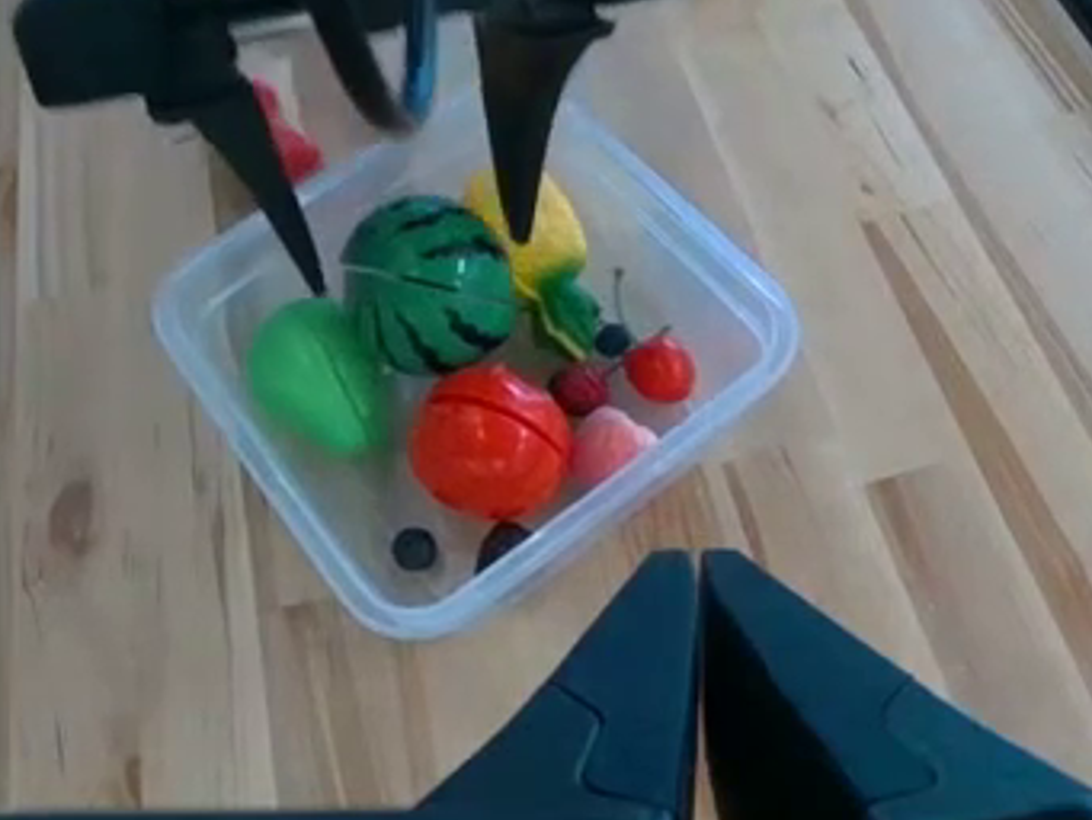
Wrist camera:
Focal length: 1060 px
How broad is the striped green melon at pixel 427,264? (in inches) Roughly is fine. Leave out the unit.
2
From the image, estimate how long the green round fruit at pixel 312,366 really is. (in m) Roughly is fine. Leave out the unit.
0.06
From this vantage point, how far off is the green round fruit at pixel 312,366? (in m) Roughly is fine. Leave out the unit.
0.37
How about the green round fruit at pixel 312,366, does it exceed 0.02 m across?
yes
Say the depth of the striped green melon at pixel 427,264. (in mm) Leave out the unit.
365
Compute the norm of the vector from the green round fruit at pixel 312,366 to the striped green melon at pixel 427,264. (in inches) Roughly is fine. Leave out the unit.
2
